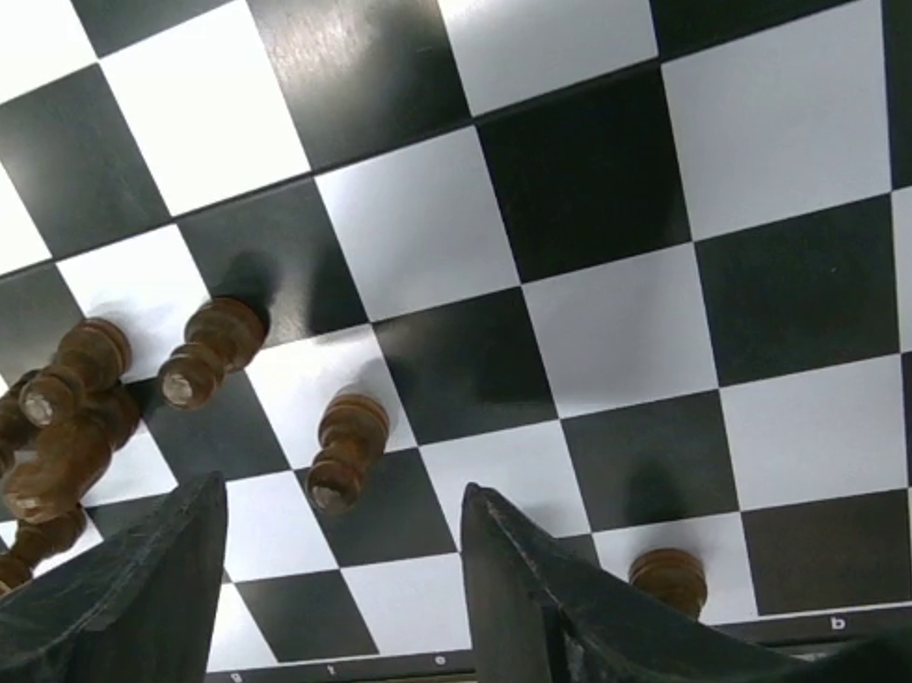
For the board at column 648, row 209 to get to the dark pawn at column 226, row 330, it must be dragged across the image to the left.
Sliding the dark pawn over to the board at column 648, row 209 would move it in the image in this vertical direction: up.
